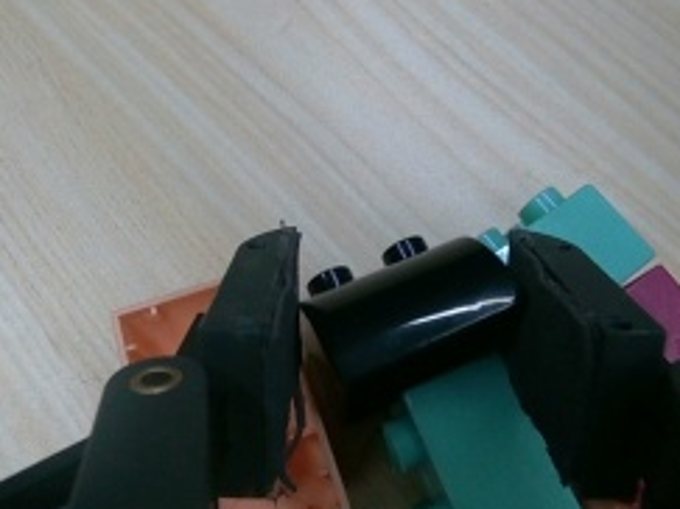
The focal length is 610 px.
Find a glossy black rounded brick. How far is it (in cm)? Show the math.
Location: (412, 320)
Opposite edges: (332, 360), (511, 280)
Size in the image = sqrt((511 - 332)^2 + (360 - 280)^2) = 196 px
Physical size ≈ 2.7 cm
Distance = focal length * physical size / size in the image = 610 * 2.7 / 196 = 8.4 cm
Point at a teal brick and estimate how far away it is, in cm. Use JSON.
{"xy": [488, 471], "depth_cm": 9.6}
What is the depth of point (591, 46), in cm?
17.3
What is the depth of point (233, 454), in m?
0.072
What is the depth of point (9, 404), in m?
0.131
